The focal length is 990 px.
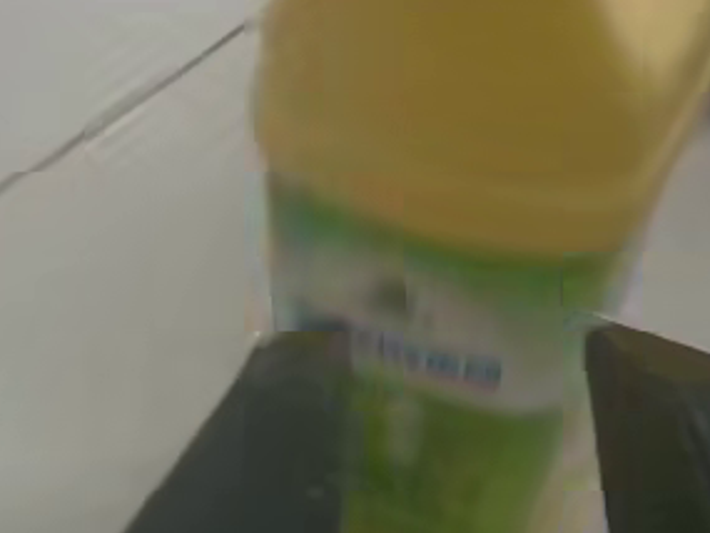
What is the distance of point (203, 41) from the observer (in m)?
0.40

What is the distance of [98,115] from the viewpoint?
0.36 m

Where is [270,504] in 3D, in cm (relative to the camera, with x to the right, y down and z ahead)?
(-0.6, 1.6, 6.6)

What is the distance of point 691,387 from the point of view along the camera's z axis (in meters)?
0.07

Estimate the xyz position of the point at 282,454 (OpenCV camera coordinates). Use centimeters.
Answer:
(-0.5, 1.4, 7.1)

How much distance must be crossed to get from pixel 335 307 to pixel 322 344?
0.06 meters

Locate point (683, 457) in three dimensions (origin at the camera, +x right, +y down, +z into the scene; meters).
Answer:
(0.023, 0.013, 0.068)

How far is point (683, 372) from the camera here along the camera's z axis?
0.255 feet

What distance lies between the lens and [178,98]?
1.230ft

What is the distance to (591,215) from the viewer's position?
125mm

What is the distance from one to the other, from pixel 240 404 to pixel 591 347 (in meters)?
0.04

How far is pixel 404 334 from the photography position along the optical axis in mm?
146

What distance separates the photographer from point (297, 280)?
0.15 metres

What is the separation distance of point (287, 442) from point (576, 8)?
0.214 ft

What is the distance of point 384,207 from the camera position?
0.13 metres
